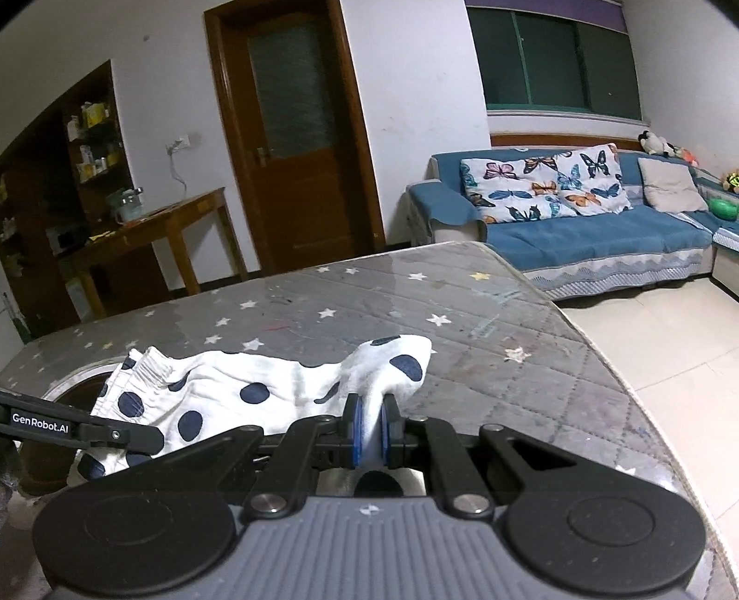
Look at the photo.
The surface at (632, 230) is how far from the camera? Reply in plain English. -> Seen from the camera, the surface at (632, 230) lies at a depth of 137.7 centimetres.
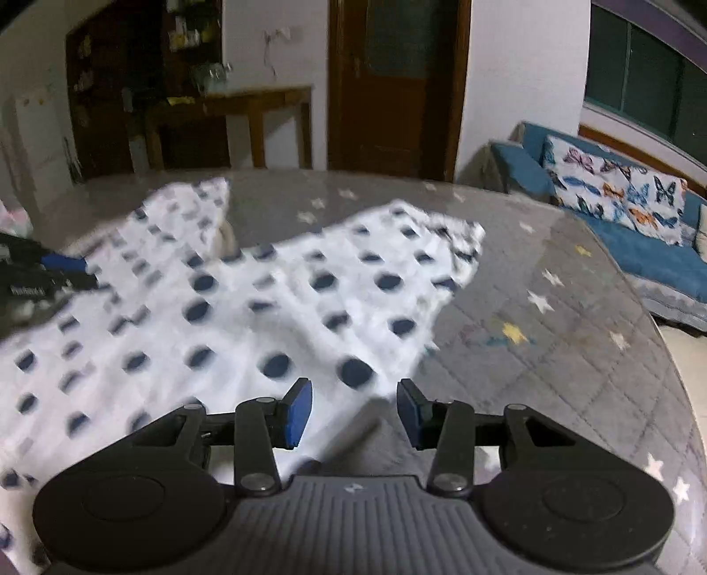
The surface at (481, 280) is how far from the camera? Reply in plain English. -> Seen from the camera, the surface at (481, 280) lies at a depth of 27.3 centimetres.
